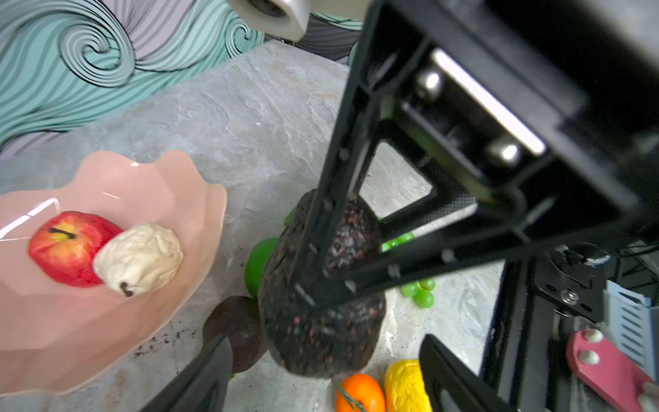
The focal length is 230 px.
In this shot, the vertical image direction of the salmon-pink fruit bowl at (69,329) with respect to the apple is down.
Keeping the gripper fixed, to line up with it the apple would have to be pushed in this view to the right.
Compared with the salmon-pink fruit bowl at (69,329), the jaws are further to the right in the image.
